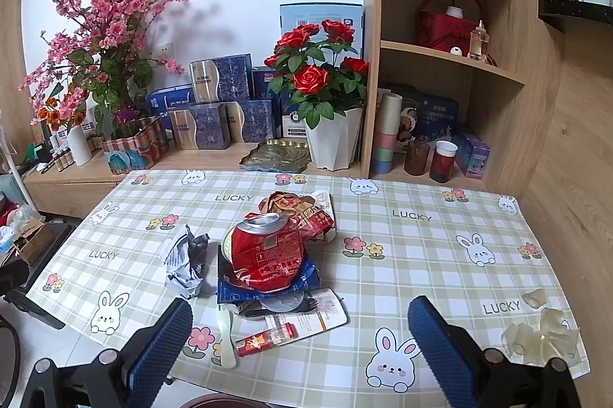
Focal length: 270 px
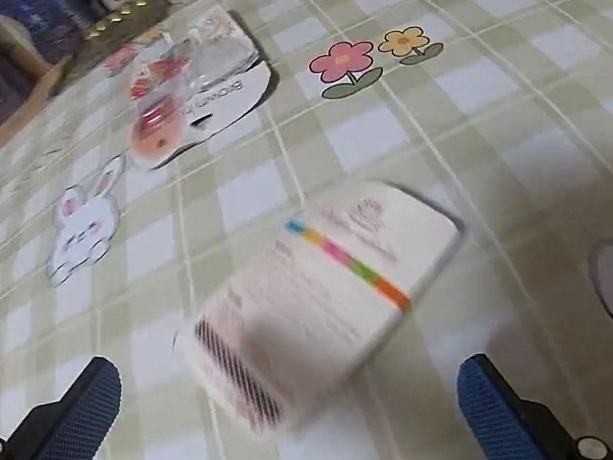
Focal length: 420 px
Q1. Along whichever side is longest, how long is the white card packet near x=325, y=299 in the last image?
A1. 11.3 cm.

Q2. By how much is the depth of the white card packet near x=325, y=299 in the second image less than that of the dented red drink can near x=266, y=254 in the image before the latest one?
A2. 19.6 cm.

